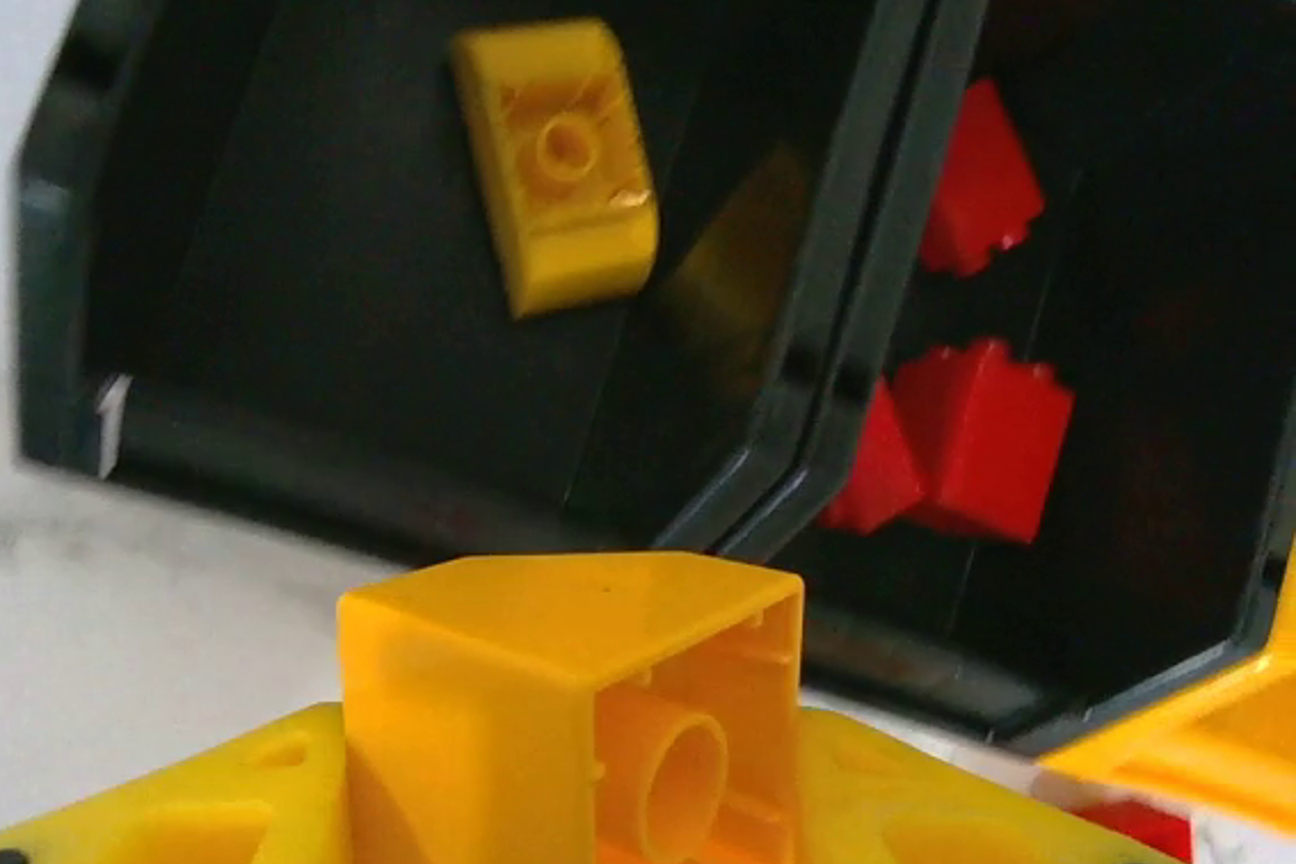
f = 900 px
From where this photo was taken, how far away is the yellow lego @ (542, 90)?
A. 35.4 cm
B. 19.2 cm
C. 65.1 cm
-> B. 19.2 cm
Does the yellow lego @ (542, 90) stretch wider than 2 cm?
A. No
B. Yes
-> B. Yes
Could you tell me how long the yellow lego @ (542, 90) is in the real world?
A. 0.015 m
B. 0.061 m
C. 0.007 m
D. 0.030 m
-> B. 0.061 m
